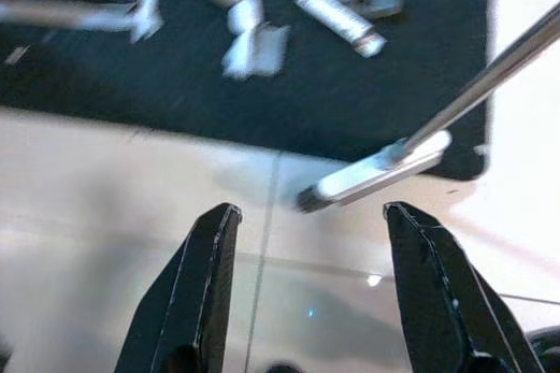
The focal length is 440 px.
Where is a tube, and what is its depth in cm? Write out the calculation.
Position in the image: (340, 18)
Endpoints: (331, 29), (348, 7)
Apparent size = sqrt((348 - 331)^2 + (29 - 7)^2) = 28 px
Actual size ≈ 4.8 cm
Distance from the camera = focal length * actual size / apparent size = 440 * 4.8 / 28 = 75.4 cm
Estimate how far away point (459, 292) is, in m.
0.075
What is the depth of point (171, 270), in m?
0.084
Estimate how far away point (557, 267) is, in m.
0.707
